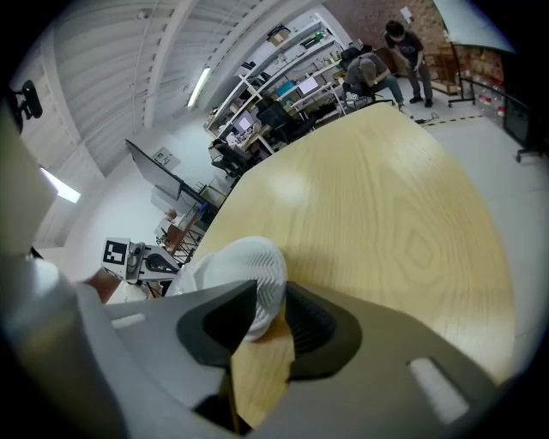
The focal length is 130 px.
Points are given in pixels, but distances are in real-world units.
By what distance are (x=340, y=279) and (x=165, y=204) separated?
2835 mm

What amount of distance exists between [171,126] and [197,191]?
1950 millimetres

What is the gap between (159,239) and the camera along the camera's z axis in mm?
1149

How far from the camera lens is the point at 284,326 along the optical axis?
10.6 cm

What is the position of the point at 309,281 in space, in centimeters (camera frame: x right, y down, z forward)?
(3.5, 6.5, 12.1)

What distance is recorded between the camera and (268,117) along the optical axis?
66.97 inches

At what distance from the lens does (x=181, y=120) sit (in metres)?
2.597

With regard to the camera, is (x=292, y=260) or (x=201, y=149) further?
(x=201, y=149)

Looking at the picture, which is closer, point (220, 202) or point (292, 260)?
point (292, 260)

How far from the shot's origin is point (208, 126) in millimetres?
3025

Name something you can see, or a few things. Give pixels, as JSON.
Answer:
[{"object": "ribbed white sole", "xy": [248, 270]}]

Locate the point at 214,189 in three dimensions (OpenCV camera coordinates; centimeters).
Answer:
(-140.3, -66.6, 282.3)

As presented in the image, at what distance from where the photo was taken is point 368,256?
9.7cm

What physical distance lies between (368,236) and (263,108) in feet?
7.525

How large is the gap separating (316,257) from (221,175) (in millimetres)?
3860

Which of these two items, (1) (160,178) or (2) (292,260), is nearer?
(2) (292,260)

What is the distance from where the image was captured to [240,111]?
252.0 cm

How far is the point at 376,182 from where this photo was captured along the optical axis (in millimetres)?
131
